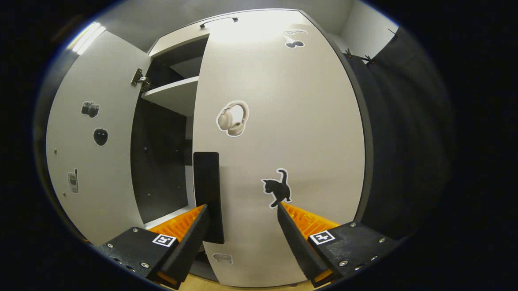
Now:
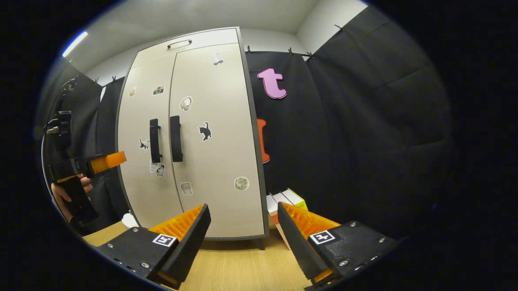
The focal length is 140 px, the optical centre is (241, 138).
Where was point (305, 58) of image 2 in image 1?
[364, 62]
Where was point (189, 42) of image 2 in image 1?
[234, 19]
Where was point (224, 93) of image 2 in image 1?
[322, 105]
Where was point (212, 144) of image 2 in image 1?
hidden
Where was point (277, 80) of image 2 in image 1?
hidden
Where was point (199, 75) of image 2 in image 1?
[263, 62]
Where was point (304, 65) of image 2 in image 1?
[365, 70]
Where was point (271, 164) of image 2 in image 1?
hidden
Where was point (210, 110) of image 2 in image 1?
[296, 143]
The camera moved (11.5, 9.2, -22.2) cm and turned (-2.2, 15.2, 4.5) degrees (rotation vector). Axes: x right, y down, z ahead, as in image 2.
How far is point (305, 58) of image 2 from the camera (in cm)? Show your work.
Match in image 1: (364, 62)
Lens distortion: too large to triangulate
Depth by eye ≈ 99.4 cm
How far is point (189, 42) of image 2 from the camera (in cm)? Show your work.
Match in image 1: (234, 19)
Lens distortion: too large to triangulate
Depth by eye ≈ 44.8 cm
